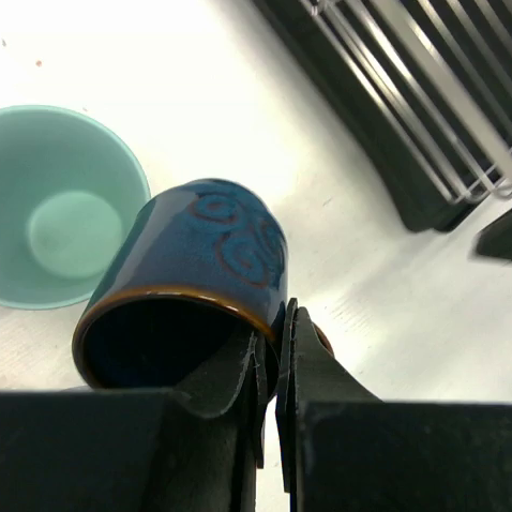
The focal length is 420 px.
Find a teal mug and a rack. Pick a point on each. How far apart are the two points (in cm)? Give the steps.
Teal mug: at (48, 190), depth ≈ 28.3 cm
Rack: at (469, 102), depth ≈ 25.5 cm
Gap in the image plane ≈ 28.1 cm
Depth gap = 28.3 - 25.5 = 2.8 cm
Distance = √(gap in the image plane² + depth gap²) = √(28.1² + 2.8²) = 28.2 cm
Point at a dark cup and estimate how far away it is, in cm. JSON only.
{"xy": [198, 270], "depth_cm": 11.6}
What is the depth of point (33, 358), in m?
0.293
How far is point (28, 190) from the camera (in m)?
0.268
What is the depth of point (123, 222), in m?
0.299
